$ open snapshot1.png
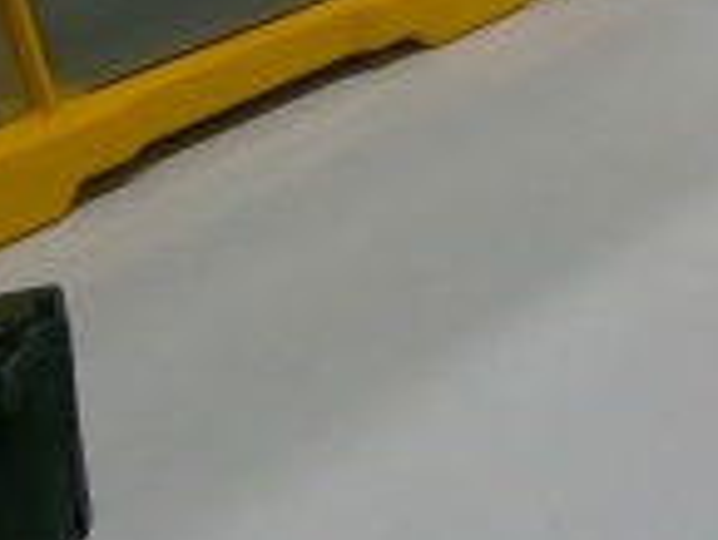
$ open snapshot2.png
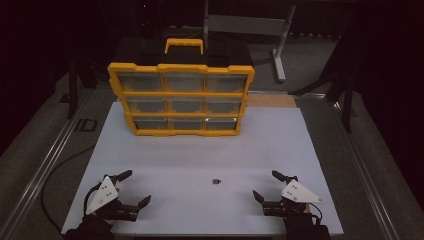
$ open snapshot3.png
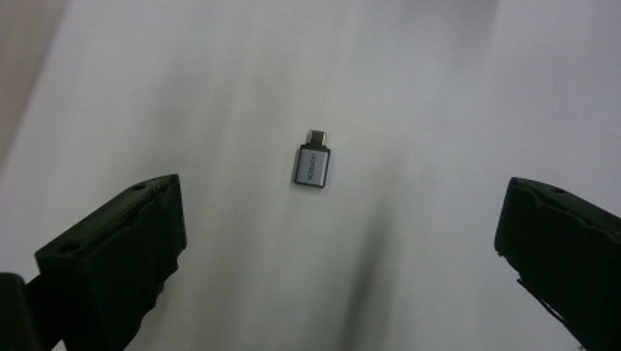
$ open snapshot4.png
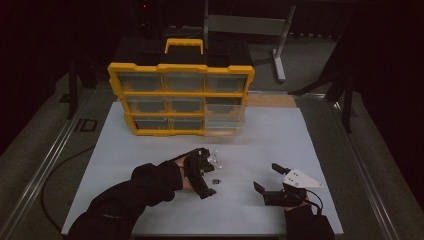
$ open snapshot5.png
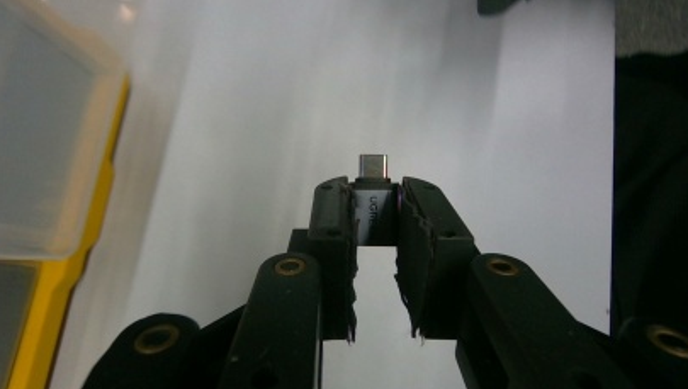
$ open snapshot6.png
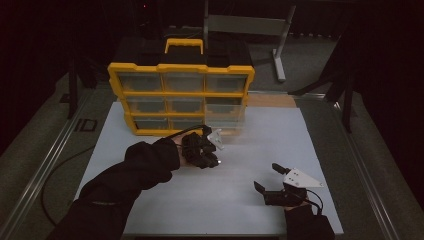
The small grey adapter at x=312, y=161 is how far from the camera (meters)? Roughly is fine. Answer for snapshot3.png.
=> 0.15 meters
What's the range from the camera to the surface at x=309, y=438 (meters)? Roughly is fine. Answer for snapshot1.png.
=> 0.22 meters
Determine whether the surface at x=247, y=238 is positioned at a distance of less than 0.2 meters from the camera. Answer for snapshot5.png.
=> no
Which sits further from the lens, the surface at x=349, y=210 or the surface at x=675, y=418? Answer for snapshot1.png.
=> the surface at x=349, y=210
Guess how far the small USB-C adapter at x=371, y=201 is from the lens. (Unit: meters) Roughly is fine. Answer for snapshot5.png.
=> 0.09 meters
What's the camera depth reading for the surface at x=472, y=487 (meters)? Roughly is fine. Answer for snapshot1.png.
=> 0.20 meters
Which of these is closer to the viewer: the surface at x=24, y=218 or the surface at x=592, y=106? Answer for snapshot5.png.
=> the surface at x=24, y=218
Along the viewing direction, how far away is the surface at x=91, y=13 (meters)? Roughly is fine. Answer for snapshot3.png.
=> 0.17 meters
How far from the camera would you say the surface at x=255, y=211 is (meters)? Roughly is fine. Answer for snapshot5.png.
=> 0.25 meters
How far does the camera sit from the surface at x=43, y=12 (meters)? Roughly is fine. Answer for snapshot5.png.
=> 0.20 meters
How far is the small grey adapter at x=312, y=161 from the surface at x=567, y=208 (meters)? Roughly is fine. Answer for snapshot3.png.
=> 0.10 meters
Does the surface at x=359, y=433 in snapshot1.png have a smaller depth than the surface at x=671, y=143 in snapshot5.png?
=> yes
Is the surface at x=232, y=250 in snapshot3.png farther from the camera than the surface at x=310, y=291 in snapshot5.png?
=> yes
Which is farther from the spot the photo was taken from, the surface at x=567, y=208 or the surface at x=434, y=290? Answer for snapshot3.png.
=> the surface at x=434, y=290
